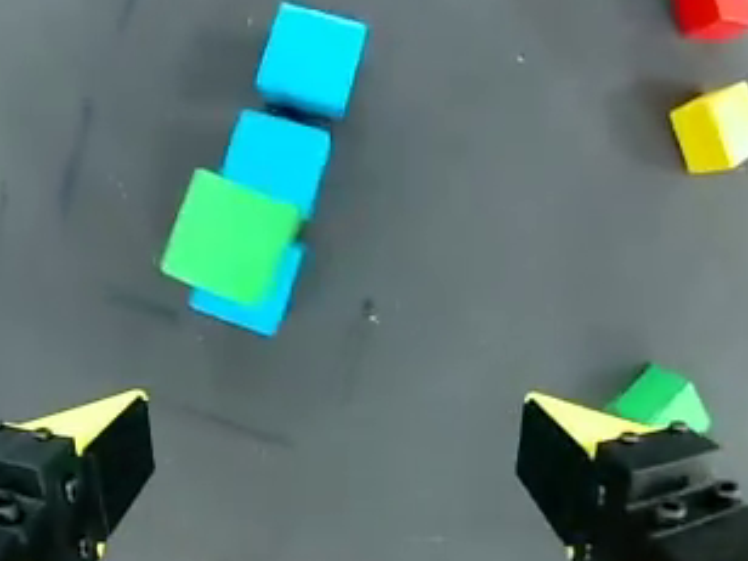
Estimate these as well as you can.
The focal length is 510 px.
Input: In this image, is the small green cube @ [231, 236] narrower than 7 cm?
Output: yes
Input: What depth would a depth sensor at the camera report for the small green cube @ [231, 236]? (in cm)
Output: 13.4 cm
